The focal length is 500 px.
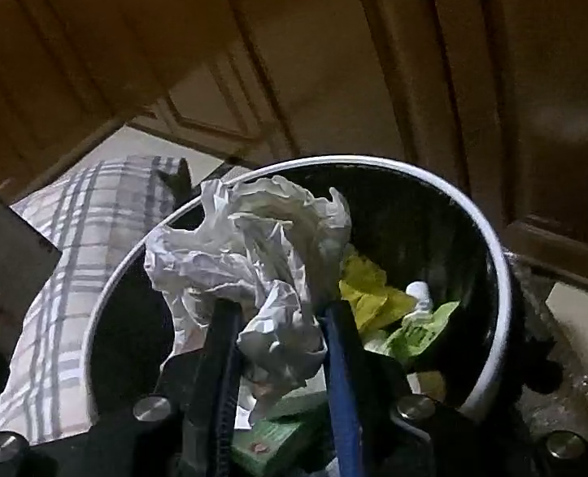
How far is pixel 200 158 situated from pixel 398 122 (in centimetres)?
67.3

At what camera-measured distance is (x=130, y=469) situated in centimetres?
6.9

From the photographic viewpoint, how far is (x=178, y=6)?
871mm

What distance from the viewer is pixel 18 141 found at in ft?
4.479

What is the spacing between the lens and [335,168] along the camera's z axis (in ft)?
0.885

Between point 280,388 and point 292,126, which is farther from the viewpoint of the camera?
point 292,126

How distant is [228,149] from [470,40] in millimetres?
734

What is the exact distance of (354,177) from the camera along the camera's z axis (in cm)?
26.8

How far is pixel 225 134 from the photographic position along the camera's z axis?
1.119m

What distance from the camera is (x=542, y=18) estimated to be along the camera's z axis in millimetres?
448

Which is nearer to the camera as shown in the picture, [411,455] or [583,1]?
[411,455]

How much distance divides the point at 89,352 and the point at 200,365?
151 millimetres

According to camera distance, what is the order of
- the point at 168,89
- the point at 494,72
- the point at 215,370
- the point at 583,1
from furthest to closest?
the point at 168,89
the point at 494,72
the point at 583,1
the point at 215,370

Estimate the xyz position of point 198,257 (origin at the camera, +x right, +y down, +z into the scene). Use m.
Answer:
(-0.027, 0.006, 0.141)

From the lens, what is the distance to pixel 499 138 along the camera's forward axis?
0.603 meters

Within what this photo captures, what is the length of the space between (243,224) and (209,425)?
6.8 cm

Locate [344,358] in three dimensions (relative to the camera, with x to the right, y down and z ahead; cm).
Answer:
(1.1, 2.5, 10.3)

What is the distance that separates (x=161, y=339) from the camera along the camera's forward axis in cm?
27.5

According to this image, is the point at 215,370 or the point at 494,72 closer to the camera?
the point at 215,370

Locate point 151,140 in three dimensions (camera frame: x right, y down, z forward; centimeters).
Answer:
(-42.5, -28.6, 143.3)

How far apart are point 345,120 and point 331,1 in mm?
221

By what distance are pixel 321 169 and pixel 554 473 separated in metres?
0.221

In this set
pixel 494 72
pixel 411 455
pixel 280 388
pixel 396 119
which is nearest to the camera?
pixel 411 455
